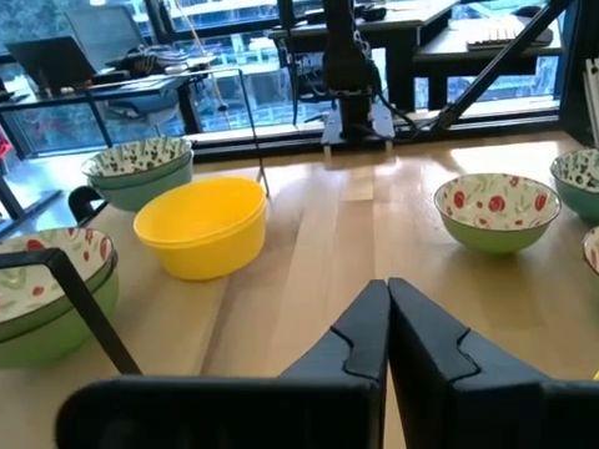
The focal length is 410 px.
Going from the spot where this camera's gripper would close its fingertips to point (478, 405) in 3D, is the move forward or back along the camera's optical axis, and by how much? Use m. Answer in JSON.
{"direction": "back", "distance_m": 0.062}

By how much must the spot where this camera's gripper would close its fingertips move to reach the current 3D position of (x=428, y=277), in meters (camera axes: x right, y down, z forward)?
(0.104, 0.032, 0.276)

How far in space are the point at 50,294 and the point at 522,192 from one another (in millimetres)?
456

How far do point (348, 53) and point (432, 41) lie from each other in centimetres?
59.5

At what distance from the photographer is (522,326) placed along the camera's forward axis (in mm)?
310

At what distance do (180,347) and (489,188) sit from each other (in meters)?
0.352

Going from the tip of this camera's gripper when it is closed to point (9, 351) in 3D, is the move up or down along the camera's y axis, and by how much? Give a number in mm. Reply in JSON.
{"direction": "down", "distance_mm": 59}

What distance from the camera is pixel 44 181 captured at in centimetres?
321.5

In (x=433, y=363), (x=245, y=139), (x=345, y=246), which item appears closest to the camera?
(x=433, y=363)

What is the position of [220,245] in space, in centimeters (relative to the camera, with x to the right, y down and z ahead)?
(-6.5, 1.7, 34.4)

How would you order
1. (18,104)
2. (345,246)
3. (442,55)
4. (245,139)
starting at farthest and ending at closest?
(18,104), (442,55), (245,139), (345,246)

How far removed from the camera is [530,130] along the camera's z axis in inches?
25.59

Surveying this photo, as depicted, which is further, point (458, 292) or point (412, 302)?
point (458, 292)

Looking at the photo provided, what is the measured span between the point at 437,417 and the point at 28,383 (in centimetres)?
34.0

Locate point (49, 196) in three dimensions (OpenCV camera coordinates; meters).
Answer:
(-1.704, -0.191, 2.950)

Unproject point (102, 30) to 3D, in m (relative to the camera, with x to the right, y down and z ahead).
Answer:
(-1.262, -1.256, 2.753)

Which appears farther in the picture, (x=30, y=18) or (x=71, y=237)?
(x=30, y=18)

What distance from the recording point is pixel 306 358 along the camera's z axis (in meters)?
0.064

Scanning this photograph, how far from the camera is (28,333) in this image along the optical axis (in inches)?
10.46

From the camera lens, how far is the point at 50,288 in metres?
0.350

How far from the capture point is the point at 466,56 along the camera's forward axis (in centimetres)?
92.8

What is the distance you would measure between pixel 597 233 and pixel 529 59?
0.712m

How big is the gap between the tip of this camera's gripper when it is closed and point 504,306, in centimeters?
27.8

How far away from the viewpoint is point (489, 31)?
3.353 feet

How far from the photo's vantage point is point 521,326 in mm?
310

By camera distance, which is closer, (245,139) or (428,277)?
(428,277)

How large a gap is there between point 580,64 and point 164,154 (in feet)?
2.031
